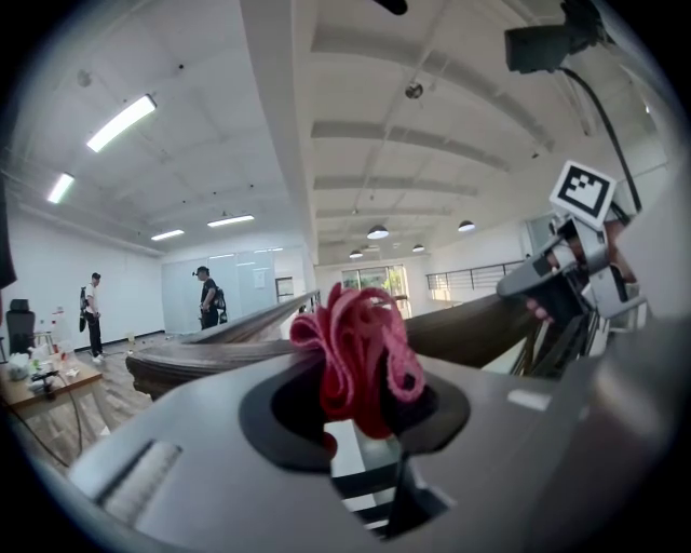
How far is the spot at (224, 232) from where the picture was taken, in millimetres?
Somewhere near 4184 millimetres.
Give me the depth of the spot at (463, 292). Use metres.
Somewhere near 5.837 metres.
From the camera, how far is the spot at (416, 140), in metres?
About 2.543 metres from the camera.
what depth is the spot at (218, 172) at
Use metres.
The camera is 2.590 metres from the spot at (218, 172).
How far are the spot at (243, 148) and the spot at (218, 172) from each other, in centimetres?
Roughly 89.9 centimetres.
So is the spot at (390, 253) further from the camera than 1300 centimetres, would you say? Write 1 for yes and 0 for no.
0
